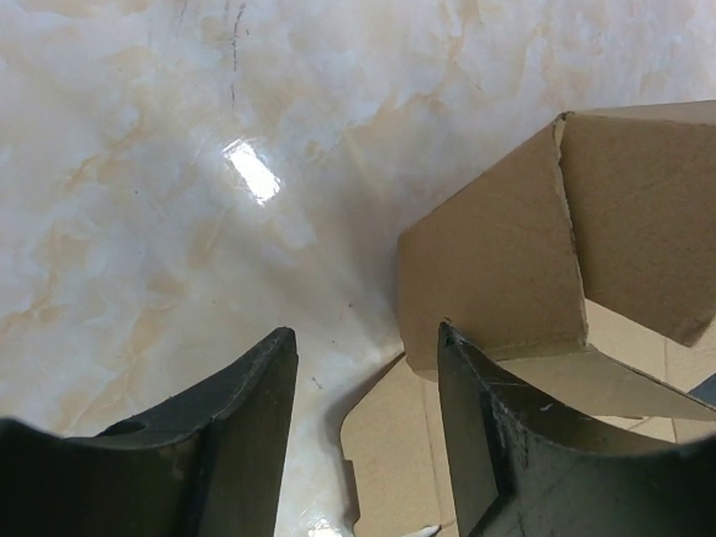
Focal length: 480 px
Operator: So how far away from us is the surface at (174, 153) in this picture? I need it in centimetres.
Robot: 15.9cm
Operator: Which would the camera see as farther away: the surface at (495, 440) or the surface at (466, 283)?
Robot: The surface at (466, 283)
Operator: Work out how far the surface at (174, 153) is from the surface at (16, 168). I need it in centimetres.
Robot: 4.4cm
Operator: Along the viewing direction, how far away is the surface at (411, 219)? I need it in centimetres.
Robot: 20.8cm
Operator: Compare the depth of the surface at (306, 88) and the surface at (16, 168). Which is farther?
Robot: The surface at (306, 88)
Operator: How far from the camera would you say the surface at (454, 287) is? I need it in centimetres.
Robot: 15.1cm
Operator: If you stretched a string from the surface at (454, 287) straight to the surface at (495, 440), how long would it be? I need it in centimetres.
Robot: 7.6cm
